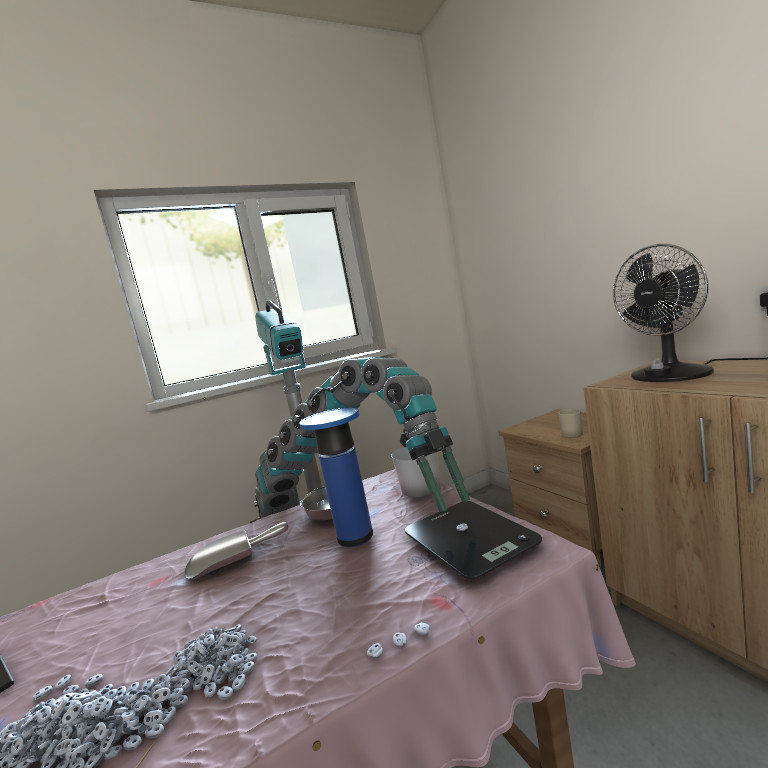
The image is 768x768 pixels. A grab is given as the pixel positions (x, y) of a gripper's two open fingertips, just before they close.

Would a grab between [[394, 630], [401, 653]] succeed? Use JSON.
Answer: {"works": true}

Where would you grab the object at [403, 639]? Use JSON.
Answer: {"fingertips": [[395, 653], [406, 630]]}

